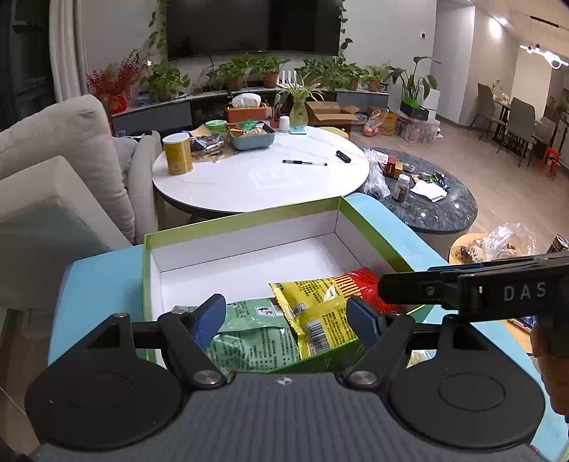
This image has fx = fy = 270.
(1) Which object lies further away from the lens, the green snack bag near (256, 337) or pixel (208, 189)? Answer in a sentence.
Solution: Pixel (208, 189) is the more distant one.
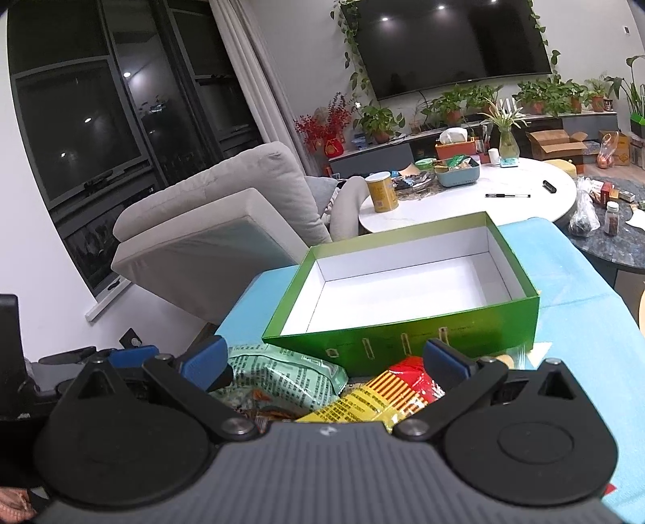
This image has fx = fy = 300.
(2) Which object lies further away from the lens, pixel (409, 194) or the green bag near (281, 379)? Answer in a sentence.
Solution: Pixel (409, 194) is the more distant one.
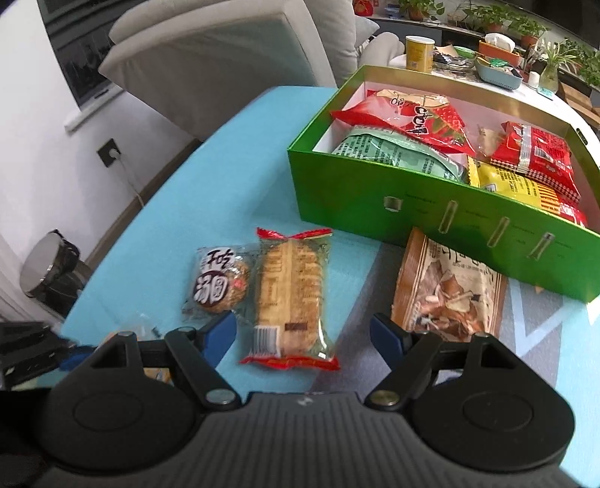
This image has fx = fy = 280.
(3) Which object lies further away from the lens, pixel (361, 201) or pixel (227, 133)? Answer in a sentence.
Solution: Pixel (227, 133) is the more distant one.
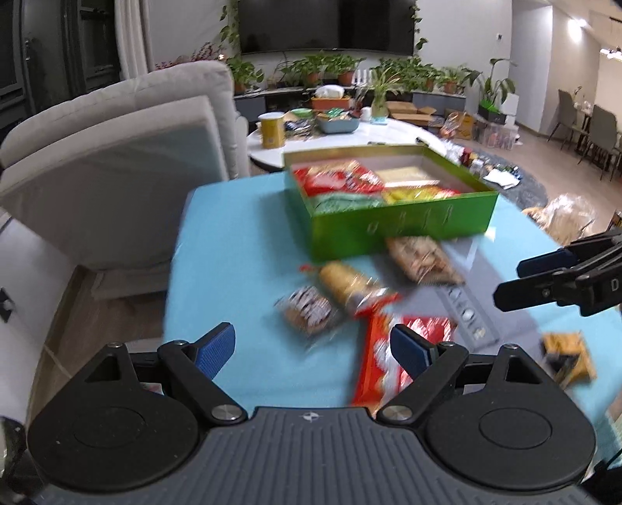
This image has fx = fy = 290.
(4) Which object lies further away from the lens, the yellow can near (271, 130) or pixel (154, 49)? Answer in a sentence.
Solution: Pixel (154, 49) is the more distant one.
